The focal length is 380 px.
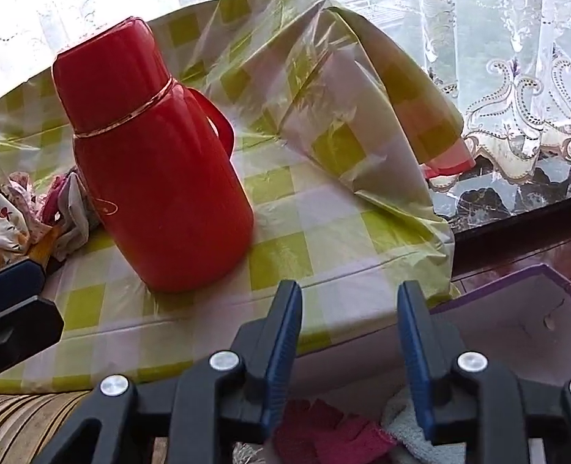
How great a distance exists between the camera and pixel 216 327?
0.310 m

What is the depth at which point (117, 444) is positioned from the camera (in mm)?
60

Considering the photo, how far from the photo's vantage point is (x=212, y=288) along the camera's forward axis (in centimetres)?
34.1

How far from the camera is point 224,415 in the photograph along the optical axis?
0.073m

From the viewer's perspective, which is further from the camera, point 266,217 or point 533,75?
point 533,75

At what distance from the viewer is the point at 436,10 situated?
1.988ft

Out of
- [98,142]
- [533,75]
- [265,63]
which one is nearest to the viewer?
[98,142]

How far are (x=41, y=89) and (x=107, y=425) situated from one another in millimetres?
835

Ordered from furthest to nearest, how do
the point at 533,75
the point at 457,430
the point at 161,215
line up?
the point at 533,75
the point at 161,215
the point at 457,430

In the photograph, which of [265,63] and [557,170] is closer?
[265,63]

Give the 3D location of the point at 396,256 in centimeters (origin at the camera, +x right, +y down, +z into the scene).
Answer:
(9.2, 2.1, 30.7)

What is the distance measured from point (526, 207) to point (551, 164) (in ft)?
0.593

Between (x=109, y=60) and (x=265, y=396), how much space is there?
0.778 feet

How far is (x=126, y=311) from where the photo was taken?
13.68 inches

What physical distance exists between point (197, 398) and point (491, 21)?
0.877 m

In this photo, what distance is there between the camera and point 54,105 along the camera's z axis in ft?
2.157

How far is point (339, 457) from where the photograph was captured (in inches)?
11.02

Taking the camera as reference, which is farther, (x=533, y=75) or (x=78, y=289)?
(x=533, y=75)

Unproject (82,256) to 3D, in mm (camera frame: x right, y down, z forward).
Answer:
(-257, 36, 425)

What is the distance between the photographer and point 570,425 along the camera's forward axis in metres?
0.052

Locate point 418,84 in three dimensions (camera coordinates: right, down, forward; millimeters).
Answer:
(163, -185, 426)

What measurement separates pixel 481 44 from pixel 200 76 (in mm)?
609

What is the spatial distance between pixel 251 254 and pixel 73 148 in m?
0.187
